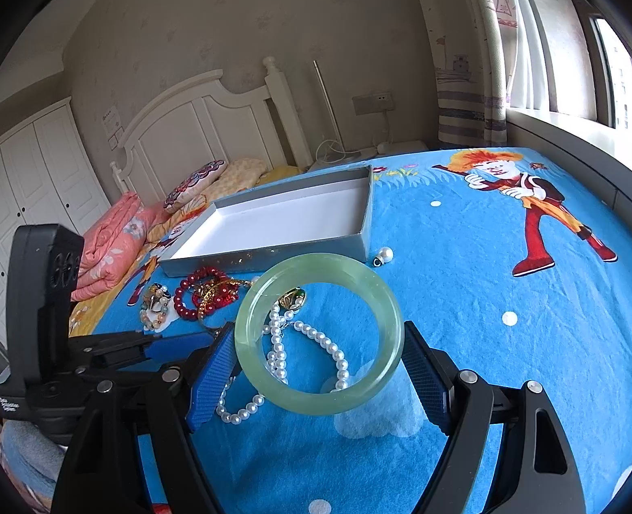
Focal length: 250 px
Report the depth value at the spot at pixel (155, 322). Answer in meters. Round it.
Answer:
0.24 m
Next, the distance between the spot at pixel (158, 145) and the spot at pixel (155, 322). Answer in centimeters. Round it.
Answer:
148 cm
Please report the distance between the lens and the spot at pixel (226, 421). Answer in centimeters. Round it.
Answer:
14 cm
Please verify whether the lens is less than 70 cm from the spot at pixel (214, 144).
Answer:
no
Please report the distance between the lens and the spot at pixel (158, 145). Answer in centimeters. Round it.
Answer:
122 cm
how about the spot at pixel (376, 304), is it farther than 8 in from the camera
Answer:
no
